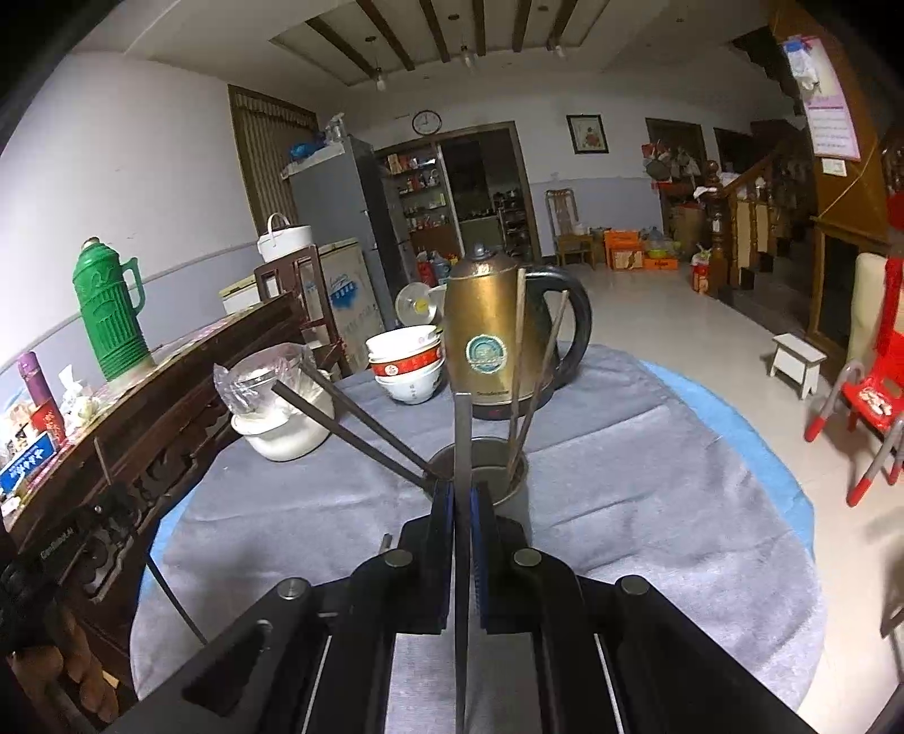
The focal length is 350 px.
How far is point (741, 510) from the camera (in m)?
0.24
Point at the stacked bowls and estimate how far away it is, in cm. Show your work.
Location: (407, 367)
Edge pixels: (400, 328), (416, 403)
Apparent size = sqrt((416 - 400)^2 + (403 - 328)^2) = 77 px
Real size ≈ 12.1 cm
Distance = focal length * real size / apparent size = 350 * 12.1 / 77 = 55.0 cm
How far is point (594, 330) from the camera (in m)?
2.19
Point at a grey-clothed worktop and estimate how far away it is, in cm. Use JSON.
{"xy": [649, 485], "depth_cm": 31.5}
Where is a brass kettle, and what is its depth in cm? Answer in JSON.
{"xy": [485, 344], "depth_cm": 43.1}
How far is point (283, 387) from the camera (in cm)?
18.2
